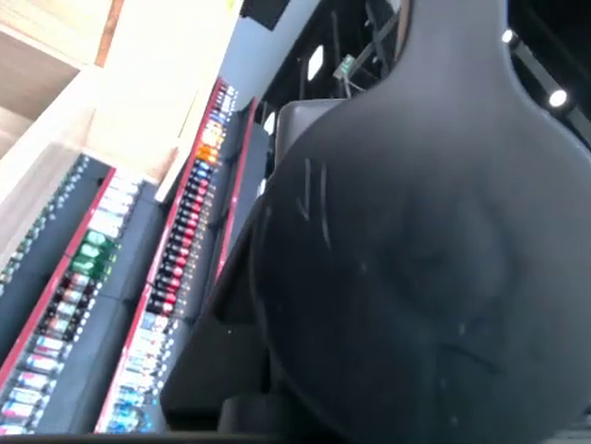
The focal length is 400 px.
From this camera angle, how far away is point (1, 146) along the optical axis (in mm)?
694

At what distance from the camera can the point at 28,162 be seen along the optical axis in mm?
495

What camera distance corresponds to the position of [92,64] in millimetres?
692

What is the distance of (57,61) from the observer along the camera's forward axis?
67.8 centimetres

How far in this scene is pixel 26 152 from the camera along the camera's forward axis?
1.650 feet

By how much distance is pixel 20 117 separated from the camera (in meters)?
0.749

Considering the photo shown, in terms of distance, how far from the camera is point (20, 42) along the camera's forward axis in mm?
660

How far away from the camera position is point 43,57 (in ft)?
2.217

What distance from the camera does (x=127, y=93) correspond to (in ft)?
2.488
